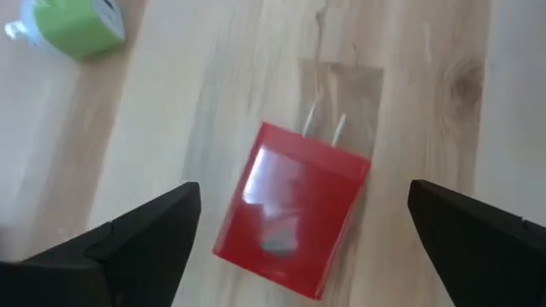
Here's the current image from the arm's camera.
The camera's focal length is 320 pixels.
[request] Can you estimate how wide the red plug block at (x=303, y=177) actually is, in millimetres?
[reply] roughly 44 millimeters
